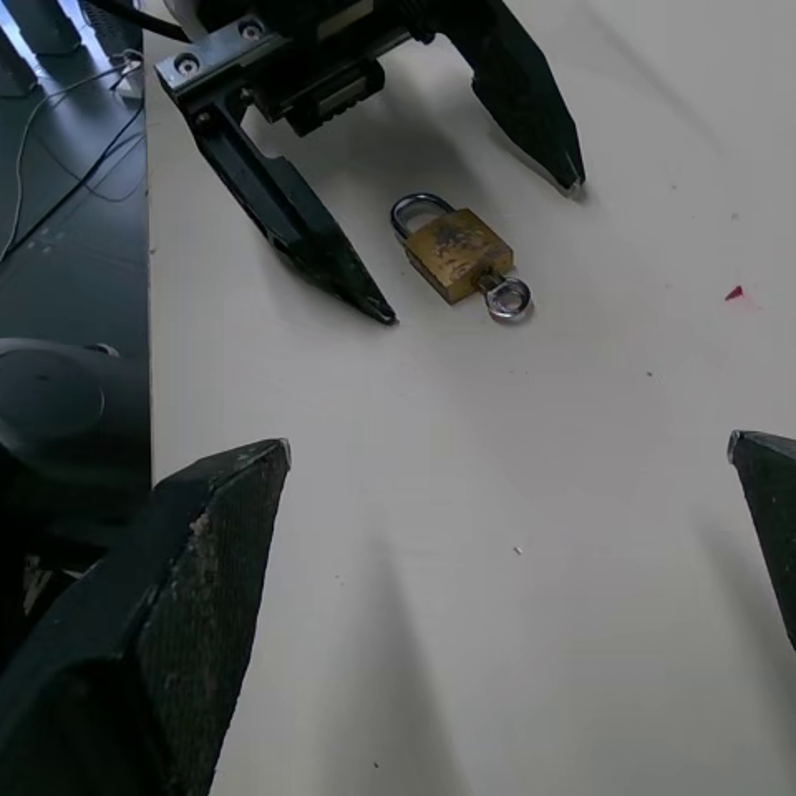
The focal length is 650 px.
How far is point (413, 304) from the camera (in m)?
0.184
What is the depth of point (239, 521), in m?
0.081
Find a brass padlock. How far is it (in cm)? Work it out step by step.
Position in the image: (455, 249)
Opposite edges: (432, 286), (489, 229)
Size in the image = √((489 - 432)² + (286 - 229)²) = 81 px
True size ≈ 2.4 cm
Depth = focal length × true size / size in the image = 650 × 2.4 / 81 = 19.3 cm
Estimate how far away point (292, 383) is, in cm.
17.2
